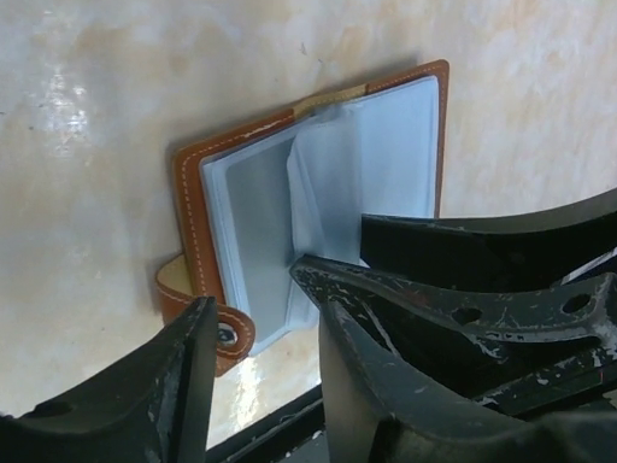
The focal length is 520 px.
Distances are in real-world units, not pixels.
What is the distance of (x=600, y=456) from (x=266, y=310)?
197 mm

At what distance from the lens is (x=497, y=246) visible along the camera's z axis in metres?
0.207

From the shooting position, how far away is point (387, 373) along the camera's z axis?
0.091 metres

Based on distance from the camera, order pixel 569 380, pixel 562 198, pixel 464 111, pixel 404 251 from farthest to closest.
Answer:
pixel 562 198 → pixel 464 111 → pixel 404 251 → pixel 569 380

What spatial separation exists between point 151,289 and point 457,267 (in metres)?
0.123

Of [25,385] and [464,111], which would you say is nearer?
[25,385]

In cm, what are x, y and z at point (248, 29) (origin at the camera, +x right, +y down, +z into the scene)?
(-2.2, -7.2, 18.6)

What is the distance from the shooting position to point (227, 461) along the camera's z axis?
10.21 inches

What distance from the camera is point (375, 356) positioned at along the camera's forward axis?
100 mm

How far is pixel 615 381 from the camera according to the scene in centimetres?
13.8

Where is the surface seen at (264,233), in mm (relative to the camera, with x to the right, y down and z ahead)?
(-18, 1, 208)

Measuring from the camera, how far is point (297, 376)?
0.903ft

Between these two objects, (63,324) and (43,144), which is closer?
(43,144)

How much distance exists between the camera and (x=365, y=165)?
24.1 cm

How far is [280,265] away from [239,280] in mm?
22

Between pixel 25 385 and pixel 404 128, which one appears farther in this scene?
pixel 404 128

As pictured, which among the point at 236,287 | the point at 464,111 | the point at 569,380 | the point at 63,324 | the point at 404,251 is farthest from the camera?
the point at 464,111

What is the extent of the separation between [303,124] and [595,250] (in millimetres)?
114

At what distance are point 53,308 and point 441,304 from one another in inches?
4.99

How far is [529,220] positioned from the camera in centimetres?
20.6

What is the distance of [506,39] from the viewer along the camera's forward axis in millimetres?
335

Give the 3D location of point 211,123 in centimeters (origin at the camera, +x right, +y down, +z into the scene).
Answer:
(-3.5, -3.9, 18.7)

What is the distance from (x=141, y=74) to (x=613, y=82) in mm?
510
